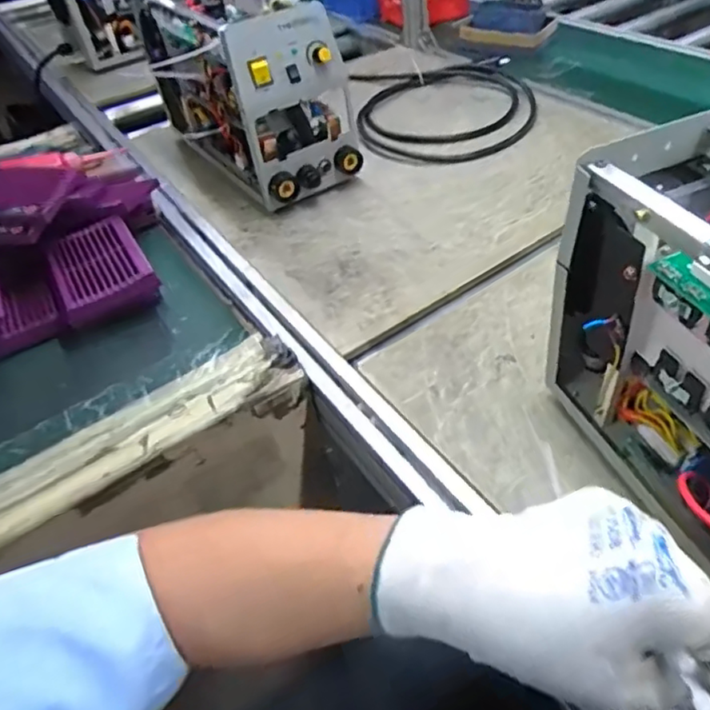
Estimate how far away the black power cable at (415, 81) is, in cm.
100.6
